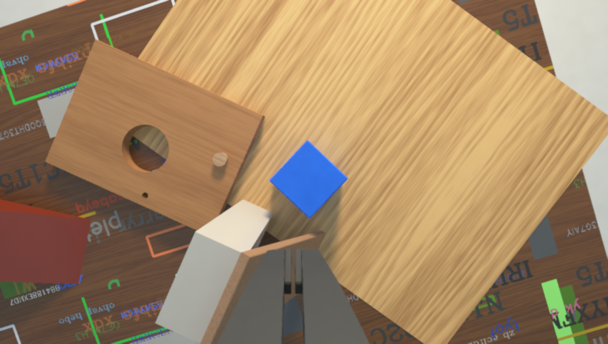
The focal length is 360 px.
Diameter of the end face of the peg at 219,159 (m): 0.013 m
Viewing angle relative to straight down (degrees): 3°
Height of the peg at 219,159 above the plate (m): 0.006 m
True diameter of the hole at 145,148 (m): 0.044 m
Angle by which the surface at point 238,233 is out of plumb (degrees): 0°
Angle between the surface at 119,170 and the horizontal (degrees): 0°
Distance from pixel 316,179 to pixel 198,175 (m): 0.112 m
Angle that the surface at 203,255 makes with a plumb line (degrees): 90°
